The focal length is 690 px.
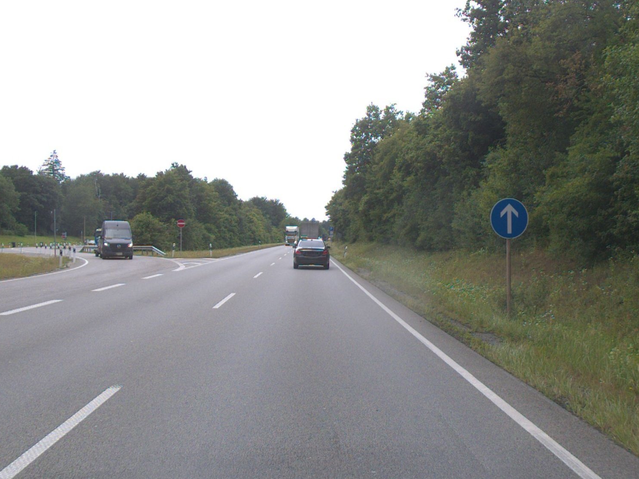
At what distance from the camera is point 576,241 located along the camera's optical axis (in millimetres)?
17500

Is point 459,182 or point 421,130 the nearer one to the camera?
point 459,182

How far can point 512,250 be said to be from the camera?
80.1 feet

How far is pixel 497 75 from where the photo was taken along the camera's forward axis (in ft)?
71.1

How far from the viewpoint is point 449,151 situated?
3321 centimetres

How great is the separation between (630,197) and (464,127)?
64.0 ft

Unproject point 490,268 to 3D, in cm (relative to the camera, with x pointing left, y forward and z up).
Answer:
(-590, 2397, -94)

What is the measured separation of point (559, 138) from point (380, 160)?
29.8 m

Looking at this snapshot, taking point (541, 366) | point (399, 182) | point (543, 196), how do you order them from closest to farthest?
1. point (541, 366)
2. point (543, 196)
3. point (399, 182)

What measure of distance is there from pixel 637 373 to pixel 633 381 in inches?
7.1

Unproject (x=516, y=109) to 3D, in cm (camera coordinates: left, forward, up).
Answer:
(-613, 2157, 385)

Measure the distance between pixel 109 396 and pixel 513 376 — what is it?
165 inches

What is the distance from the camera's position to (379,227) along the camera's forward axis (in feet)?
203

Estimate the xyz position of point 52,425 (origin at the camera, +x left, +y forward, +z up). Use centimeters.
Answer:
(212, 550, -141)

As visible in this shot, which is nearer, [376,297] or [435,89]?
[376,297]

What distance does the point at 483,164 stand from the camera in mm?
29802

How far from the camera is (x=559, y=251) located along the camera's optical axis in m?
18.1

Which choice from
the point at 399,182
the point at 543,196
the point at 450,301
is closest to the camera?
the point at 450,301

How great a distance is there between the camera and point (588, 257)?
1710 cm

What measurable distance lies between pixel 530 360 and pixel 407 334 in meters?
3.08

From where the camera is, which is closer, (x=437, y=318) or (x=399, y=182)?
(x=437, y=318)

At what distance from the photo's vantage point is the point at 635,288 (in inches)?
527

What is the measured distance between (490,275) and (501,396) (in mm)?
16448
